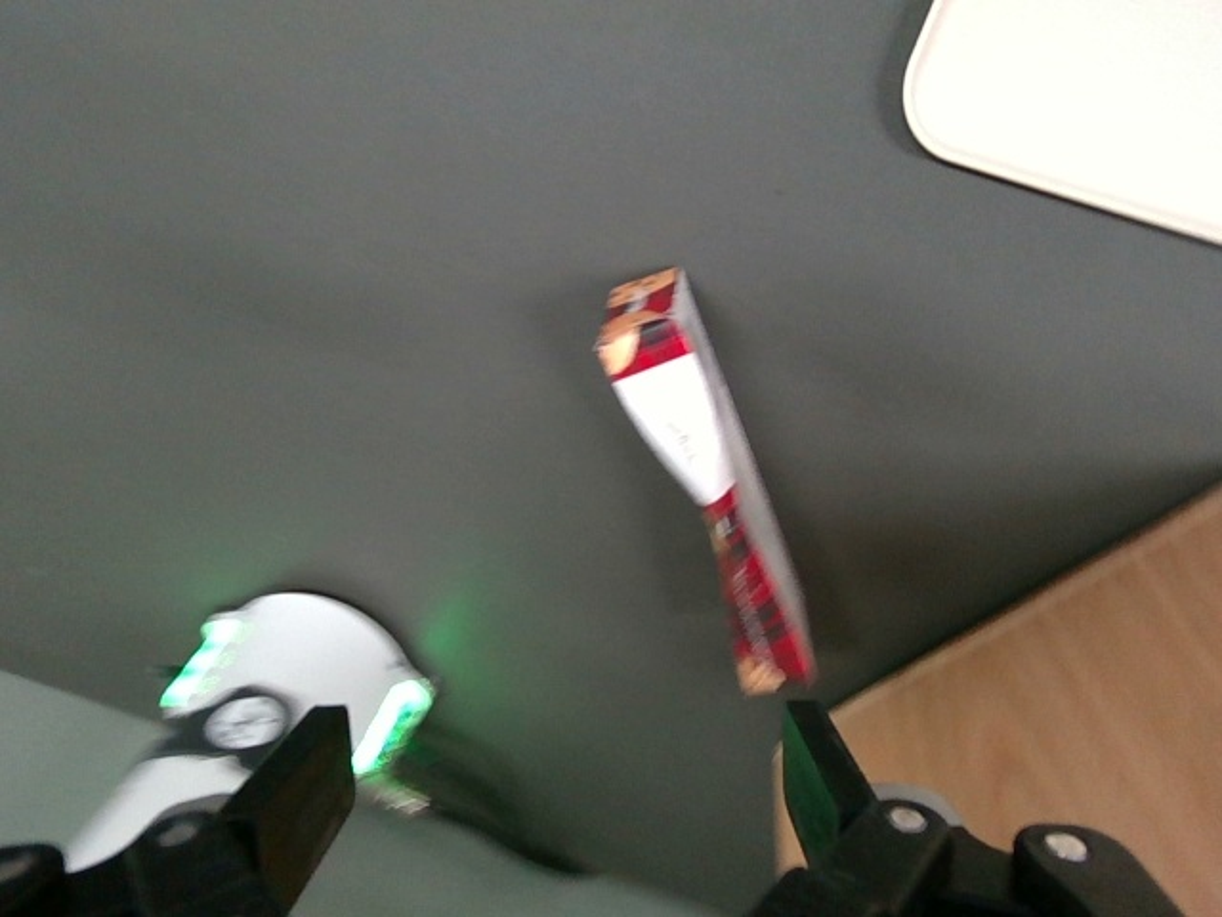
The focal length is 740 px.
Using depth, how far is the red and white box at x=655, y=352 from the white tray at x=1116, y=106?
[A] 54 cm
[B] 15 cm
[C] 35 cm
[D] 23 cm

[D] 23 cm

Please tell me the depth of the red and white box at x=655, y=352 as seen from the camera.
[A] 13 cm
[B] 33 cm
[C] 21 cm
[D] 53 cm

[B] 33 cm

